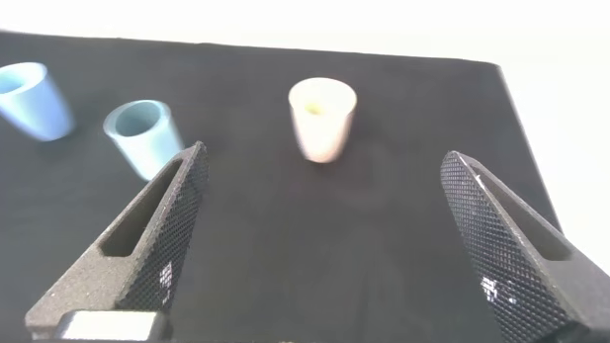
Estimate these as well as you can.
Q: How far does the camera sit from the cream-white cup at pixel (x=320, y=118)?
A: 28.0 cm
B: 39.4 cm
C: 19.9 cm
A: B
Q: Distance from the spot at (x=303, y=216) to the cream-white cup at pixel (x=320, y=118)?
A: 22.3 cm
B: 66.8 cm
C: 38.6 cm
D: 12.9 cm
A: D
Q: Tell me how far into the scene the spot at (x=303, y=216) sits, measured from the camera.
A: 41.9 cm
B: 86.9 cm
A: A
